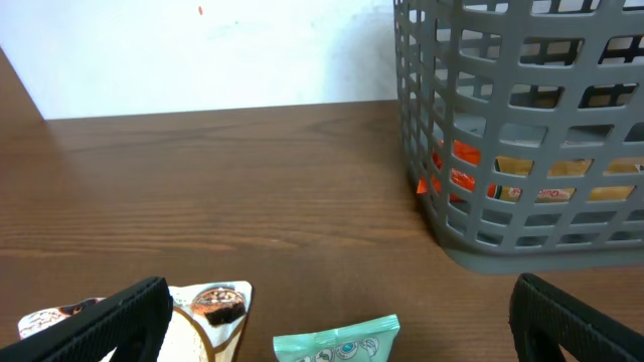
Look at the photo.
If the gripper moves 50 millimeters in the direction it points, is it still short of the basket at column 519, row 69, or not?
Yep.
Based on this wrist cam shot, is the basket at column 519, row 69 left of where the TCP is now?
Nope.
Up or down, and how much, to bring the fingers in line with the basket at column 519, row 69 in the wrist camera picture in millimeters? Roughly is fine.
Up 51 millimeters.
